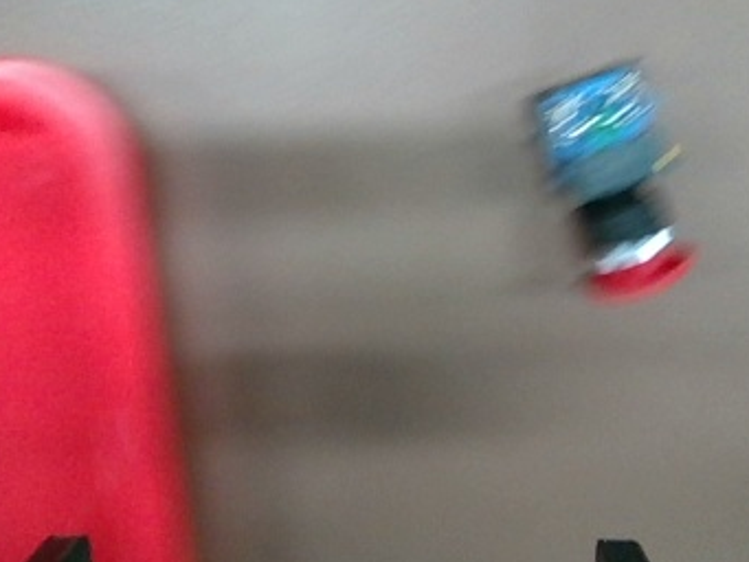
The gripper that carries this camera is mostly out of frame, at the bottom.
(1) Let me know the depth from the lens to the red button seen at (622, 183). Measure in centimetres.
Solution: 29.2
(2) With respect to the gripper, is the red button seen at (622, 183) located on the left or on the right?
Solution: right
